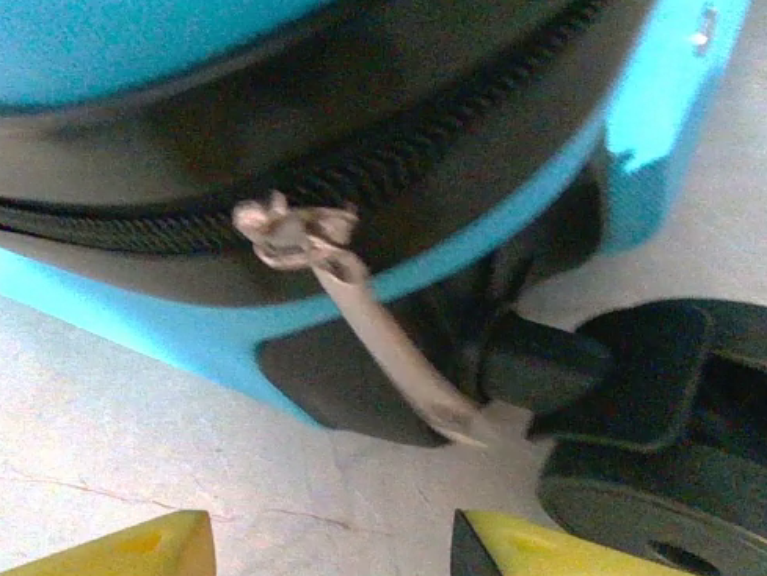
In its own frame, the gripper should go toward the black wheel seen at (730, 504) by 6.0cm to the right and 0.5cm up.
